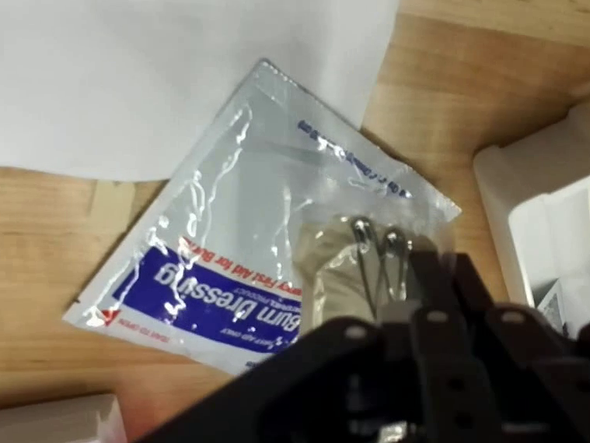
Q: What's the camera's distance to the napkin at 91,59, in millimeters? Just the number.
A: 180
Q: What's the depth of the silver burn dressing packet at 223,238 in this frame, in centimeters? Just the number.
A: 22.6
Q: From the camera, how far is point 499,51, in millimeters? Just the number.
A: 205
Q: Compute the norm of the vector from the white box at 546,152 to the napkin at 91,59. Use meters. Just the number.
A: 0.166
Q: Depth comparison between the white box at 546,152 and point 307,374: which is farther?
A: white box at 546,152
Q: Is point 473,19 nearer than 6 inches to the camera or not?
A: no
